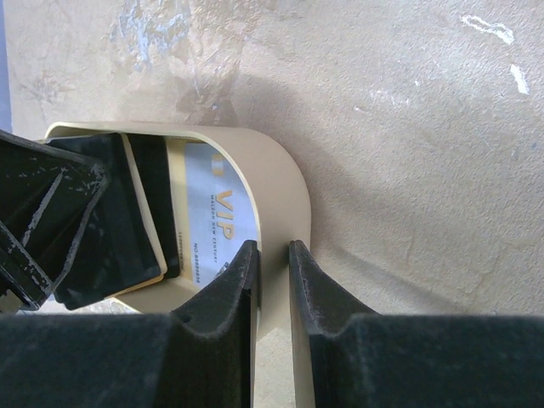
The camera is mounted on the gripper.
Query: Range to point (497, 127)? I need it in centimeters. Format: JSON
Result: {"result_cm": 11.7}
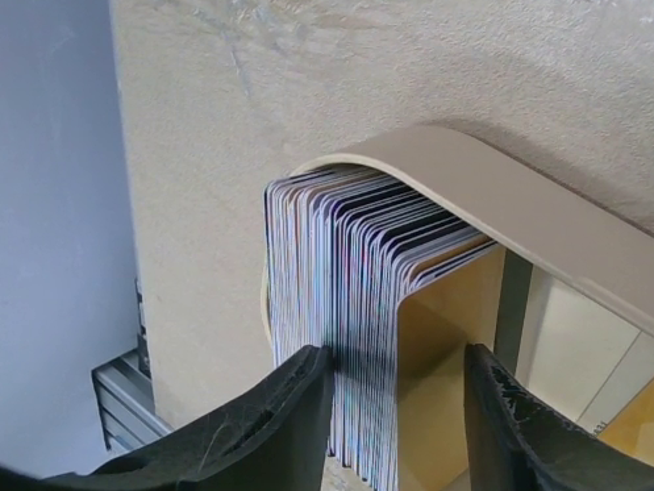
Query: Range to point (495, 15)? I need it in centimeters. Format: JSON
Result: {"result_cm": 14.4}
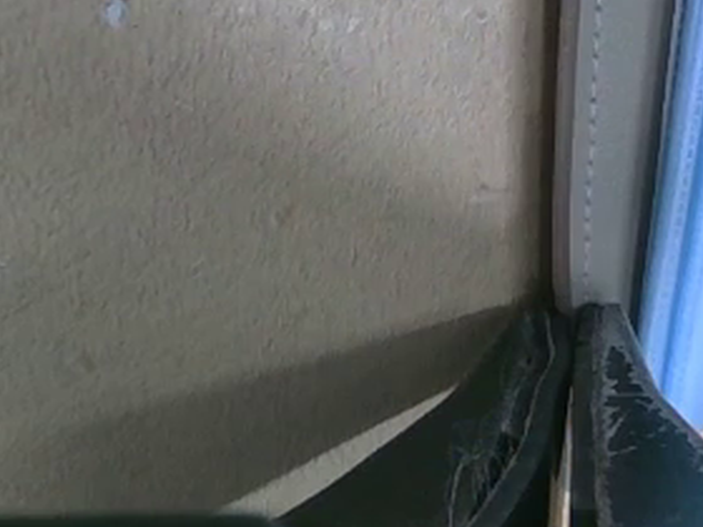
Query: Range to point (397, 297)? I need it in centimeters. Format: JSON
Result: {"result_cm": 13.7}
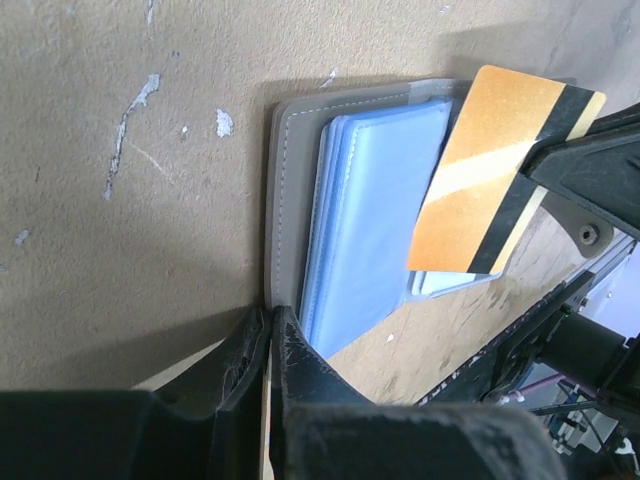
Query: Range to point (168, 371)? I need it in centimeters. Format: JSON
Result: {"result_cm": 13.3}
